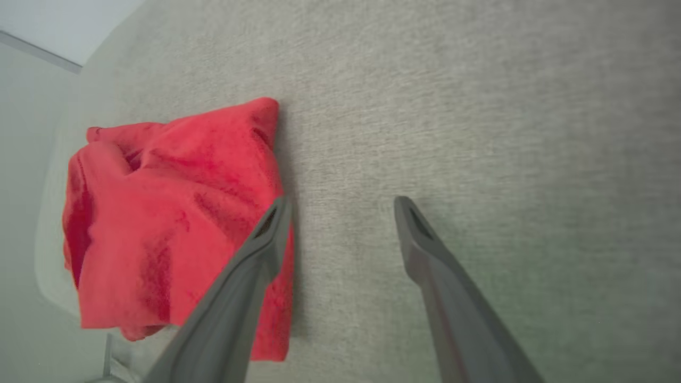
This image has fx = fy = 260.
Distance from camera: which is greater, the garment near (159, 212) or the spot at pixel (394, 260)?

The garment near (159, 212).

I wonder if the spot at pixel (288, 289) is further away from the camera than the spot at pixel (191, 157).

Nope.

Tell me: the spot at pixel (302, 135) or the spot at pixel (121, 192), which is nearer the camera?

The spot at pixel (302, 135).

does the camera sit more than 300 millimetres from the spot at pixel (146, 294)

Nope.

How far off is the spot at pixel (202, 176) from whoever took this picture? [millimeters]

Approx. 162 millimetres.

